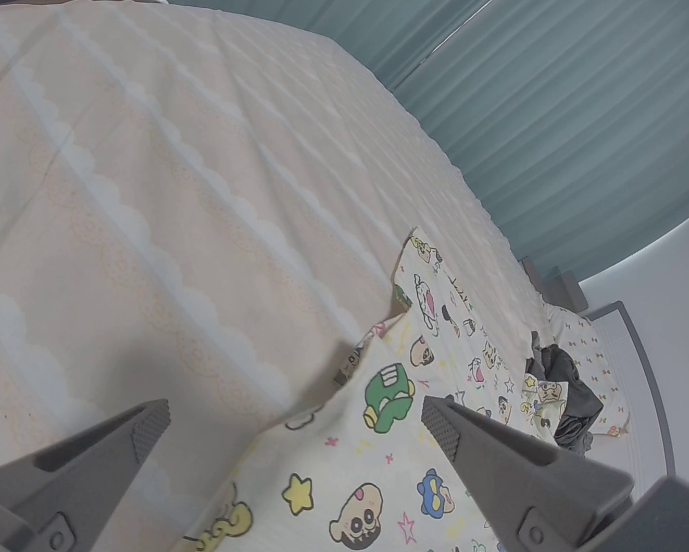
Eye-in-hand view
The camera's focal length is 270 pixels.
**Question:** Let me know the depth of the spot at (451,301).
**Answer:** 36.3 cm

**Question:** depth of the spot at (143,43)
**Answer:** 17.7 cm

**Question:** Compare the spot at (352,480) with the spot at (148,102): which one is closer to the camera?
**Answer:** The spot at (352,480)

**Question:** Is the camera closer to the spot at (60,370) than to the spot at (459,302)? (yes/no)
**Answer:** Yes

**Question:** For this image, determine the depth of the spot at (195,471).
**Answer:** 9.0 cm

